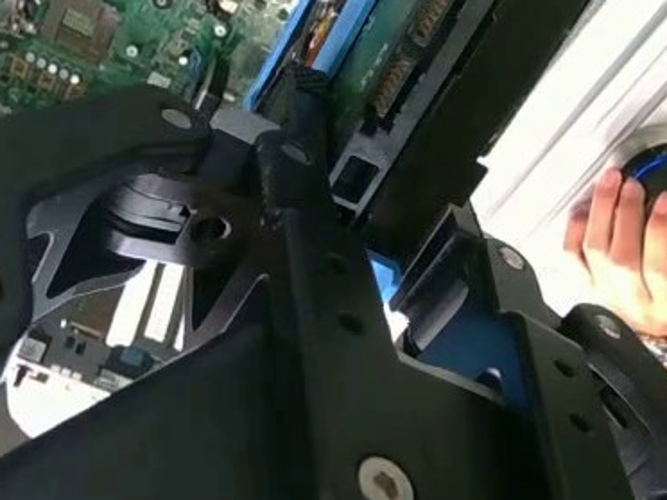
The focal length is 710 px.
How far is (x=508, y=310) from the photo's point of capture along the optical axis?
11.0 centimetres

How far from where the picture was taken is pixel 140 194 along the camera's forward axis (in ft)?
0.35

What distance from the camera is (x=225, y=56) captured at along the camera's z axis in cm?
42.9

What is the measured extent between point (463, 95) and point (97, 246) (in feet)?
0.22

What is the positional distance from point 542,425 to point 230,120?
0.07 m

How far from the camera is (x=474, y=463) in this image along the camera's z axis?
8.1 centimetres

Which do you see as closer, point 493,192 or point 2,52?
point 2,52

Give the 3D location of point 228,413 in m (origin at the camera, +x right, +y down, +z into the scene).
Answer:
(-0.011, 0.016, 0.074)

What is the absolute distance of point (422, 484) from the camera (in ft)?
0.22

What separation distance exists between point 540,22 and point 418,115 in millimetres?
26

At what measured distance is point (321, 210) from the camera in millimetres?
111

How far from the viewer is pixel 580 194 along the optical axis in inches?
20.50

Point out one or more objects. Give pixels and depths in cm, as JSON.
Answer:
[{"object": "disk", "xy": [436, 2], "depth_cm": 12.0}]

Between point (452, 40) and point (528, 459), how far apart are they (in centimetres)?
7.2

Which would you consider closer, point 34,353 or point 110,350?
point 34,353

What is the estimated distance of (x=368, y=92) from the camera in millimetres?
133

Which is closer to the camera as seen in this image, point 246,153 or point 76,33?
point 246,153

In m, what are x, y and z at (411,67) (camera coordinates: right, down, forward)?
(0.014, -0.033, 0.126)
